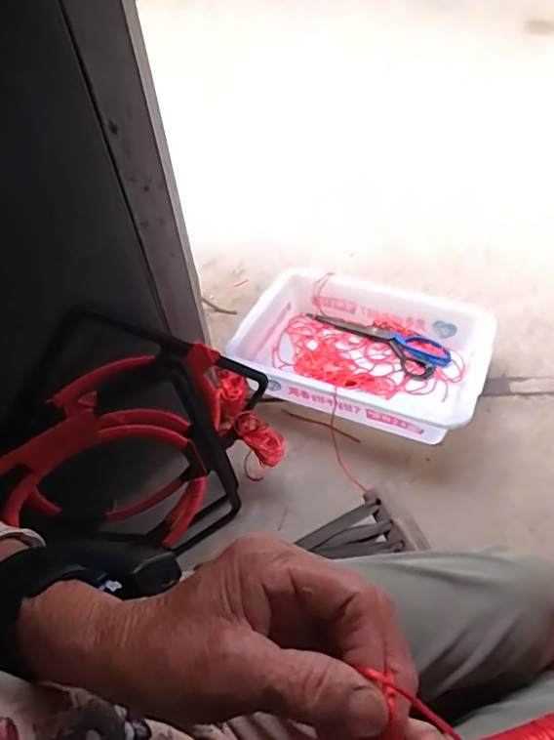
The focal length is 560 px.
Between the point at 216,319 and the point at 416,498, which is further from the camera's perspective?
the point at 216,319

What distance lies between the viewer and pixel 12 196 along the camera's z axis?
1.510 feet

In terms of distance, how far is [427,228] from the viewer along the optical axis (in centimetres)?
124.5

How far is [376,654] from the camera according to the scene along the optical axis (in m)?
0.211

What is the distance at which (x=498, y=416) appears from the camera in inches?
37.41

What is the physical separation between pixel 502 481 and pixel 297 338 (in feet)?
1.443

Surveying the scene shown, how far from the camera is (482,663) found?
0.412 m

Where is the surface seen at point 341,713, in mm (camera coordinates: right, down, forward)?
(23, 122, 198)

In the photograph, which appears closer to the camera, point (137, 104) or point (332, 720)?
point (332, 720)

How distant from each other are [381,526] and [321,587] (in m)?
0.416

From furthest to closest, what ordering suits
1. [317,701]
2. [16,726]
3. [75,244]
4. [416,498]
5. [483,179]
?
1. [483,179]
2. [416,498]
3. [75,244]
4. [16,726]
5. [317,701]

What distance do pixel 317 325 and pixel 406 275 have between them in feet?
0.789

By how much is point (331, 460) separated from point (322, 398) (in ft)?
0.342

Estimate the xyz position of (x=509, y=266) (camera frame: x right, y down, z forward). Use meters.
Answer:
(0.504, -0.225, 1.206)

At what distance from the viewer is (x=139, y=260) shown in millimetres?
568

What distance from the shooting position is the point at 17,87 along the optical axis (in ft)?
1.252

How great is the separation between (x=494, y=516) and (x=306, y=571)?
29.44 inches

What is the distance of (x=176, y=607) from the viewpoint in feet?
0.719

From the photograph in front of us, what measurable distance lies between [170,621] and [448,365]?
2.872ft

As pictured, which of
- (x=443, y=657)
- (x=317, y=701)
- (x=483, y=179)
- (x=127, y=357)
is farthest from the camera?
(x=483, y=179)

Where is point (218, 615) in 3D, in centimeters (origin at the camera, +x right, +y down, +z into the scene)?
(-2.2, 9.3, 21.1)

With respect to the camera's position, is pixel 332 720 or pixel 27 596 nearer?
pixel 332 720

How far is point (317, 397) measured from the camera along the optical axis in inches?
36.71
